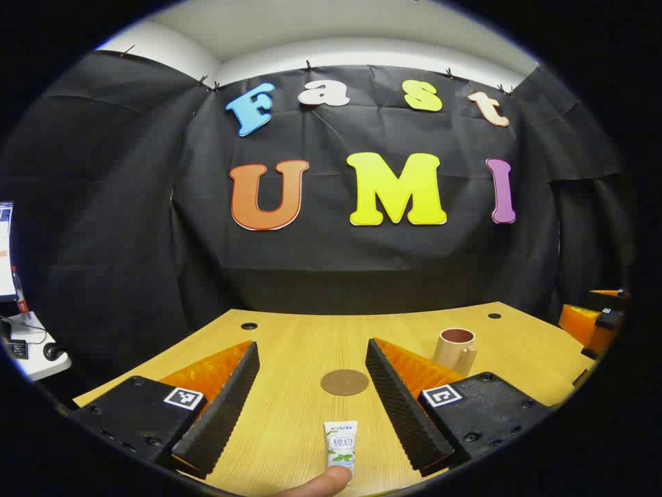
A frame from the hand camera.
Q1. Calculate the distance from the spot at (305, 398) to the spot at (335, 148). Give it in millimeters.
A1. 825 millimeters

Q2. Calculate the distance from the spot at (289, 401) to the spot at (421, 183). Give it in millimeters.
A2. 801 millimeters

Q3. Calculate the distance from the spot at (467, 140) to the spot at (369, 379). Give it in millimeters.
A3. 992 millimeters

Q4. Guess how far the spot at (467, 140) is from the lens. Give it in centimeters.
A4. 68.0 centimeters

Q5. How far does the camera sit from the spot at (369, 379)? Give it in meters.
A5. 0.342 meters

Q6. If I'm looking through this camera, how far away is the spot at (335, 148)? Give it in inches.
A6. 28.5 inches

